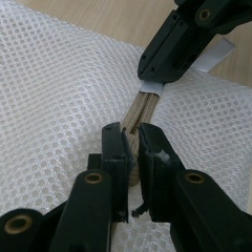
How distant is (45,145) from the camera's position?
0.388 ft

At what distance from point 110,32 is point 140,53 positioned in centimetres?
2.9

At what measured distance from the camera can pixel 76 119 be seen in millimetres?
122

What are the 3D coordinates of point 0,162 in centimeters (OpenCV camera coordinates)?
(-6.6, 1.9, 11.6)

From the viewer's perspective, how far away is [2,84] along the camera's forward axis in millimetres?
132

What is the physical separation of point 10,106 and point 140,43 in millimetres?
99

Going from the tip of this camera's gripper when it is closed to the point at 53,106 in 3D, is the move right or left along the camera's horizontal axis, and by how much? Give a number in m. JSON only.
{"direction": "left", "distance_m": 0.044}

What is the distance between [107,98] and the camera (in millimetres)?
130

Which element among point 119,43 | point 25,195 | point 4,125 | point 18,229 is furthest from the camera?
point 119,43

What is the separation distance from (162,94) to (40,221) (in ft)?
0.332

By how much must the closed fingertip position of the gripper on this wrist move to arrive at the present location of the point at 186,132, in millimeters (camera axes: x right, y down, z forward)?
(30, -4, 12)

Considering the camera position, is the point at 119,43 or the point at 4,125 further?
the point at 119,43

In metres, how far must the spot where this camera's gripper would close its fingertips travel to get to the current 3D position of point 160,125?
0.022

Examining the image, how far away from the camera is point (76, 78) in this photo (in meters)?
0.140

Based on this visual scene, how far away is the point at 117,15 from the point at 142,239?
153 mm

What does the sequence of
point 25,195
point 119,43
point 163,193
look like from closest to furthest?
point 163,193 → point 25,195 → point 119,43

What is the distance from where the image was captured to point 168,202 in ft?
0.243

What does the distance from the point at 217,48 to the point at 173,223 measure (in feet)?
0.475

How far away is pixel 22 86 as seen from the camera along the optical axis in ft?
0.442

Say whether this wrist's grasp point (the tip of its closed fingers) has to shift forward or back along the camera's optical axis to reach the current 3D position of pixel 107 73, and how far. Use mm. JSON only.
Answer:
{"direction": "forward", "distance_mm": 30}

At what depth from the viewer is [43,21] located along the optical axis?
0.152 metres

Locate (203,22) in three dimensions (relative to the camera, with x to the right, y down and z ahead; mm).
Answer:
(35, -47, 105)

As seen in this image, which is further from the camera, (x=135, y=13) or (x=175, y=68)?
(x=135, y=13)

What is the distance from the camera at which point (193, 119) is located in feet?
0.437

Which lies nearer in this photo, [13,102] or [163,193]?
[163,193]

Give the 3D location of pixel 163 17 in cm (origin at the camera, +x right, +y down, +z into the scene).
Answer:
(2.9, -8.6, 18.2)

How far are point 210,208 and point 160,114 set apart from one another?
7.7cm
